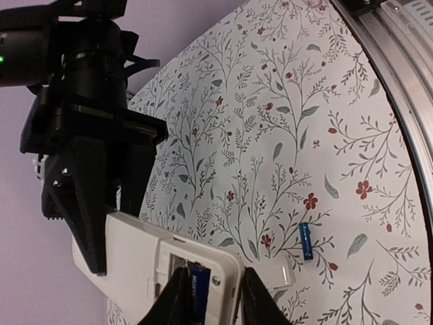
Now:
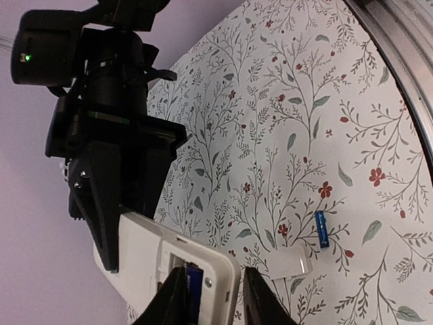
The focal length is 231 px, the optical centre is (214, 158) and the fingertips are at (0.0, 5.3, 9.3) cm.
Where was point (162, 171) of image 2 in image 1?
[147, 169]
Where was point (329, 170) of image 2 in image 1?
[315, 182]
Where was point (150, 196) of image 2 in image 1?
[135, 194]
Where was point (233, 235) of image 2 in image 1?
[215, 243]
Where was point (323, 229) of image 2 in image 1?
[307, 241]
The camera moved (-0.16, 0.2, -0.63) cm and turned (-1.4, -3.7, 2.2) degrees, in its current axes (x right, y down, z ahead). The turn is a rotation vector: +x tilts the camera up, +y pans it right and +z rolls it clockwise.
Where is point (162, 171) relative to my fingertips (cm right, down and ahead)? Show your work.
Same point in image 1: (147, 169)
Lens distortion: small
With the camera's turn undone = (147, 169) rotated by (1.4, 3.7, -2.2) degrees = (163, 165)
Disparity in y = 165 - 171 = -6 px, too small to triangulate
Depth by eye: about 15.2 cm
Right of the camera = (x - centre x) * depth / focal length = (162 - 214) * 15.2 / 231 = -3.4 cm
Down from the camera = (y - centre y) * depth / focal length = (171 - 158) * 15.2 / 231 = 0.9 cm
From the fingertips = (right, down, depth) - fingertips = (-3.4, 0.9, 15.2) - (0.0, 5.3, 9.3) = (-3.4, -4.4, 5.9) cm
Between the fingers? no
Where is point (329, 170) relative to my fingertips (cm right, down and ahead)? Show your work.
Same point in image 1: (315, 182)
Lens distortion: too large to triangulate
Depth by eye: about 24.6 cm
Right of the camera: about 13.3 cm
Down from the camera: about 1.4 cm
From the fingertips = (right, down, depth) - fingertips = (13.3, 1.4, 24.6) - (0.0, 5.3, 9.3) = (13.3, -3.9, 15.3) cm
Between the fingers? no
